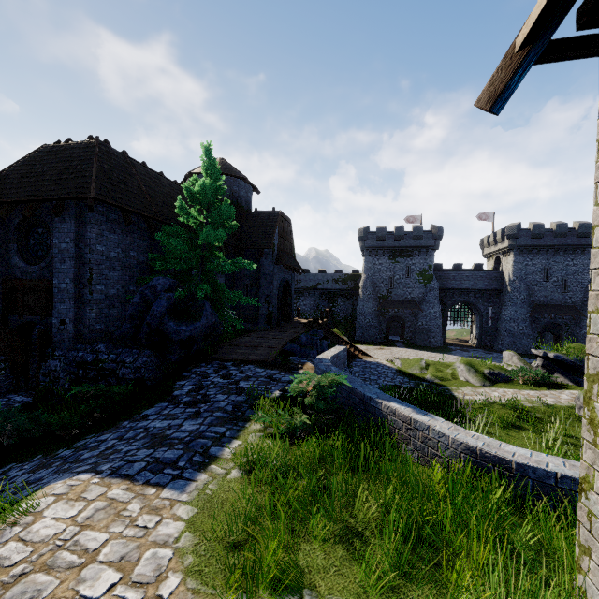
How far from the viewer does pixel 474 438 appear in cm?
457

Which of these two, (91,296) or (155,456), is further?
(91,296)

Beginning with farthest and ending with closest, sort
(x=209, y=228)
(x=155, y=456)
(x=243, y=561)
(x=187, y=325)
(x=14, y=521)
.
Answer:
(x=209, y=228), (x=187, y=325), (x=155, y=456), (x=14, y=521), (x=243, y=561)

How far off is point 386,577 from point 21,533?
13.1 feet

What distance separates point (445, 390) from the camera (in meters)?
15.0

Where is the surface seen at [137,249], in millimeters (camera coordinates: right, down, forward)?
(-7154, -2206, 13195)

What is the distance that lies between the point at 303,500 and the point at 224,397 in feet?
14.6

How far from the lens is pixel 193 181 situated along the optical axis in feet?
46.0

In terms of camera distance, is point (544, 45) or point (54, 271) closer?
point (544, 45)

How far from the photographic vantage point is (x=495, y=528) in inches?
130

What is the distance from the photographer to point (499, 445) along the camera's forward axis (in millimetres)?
4363

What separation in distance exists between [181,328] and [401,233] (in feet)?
129

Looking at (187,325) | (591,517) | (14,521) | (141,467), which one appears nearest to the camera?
(591,517)

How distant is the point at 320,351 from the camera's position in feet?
60.4

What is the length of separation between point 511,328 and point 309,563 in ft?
154

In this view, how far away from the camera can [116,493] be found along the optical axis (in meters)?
4.05

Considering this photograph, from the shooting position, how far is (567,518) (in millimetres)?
3697

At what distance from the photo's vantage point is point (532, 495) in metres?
3.89

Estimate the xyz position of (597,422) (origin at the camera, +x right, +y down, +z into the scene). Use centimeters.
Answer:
(248, 102, 249)

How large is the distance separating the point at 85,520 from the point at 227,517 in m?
1.73

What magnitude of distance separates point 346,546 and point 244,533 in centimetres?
117

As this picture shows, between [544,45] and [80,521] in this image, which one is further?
[80,521]

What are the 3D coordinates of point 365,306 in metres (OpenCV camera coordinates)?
(9.84, 1.05, 44.66)
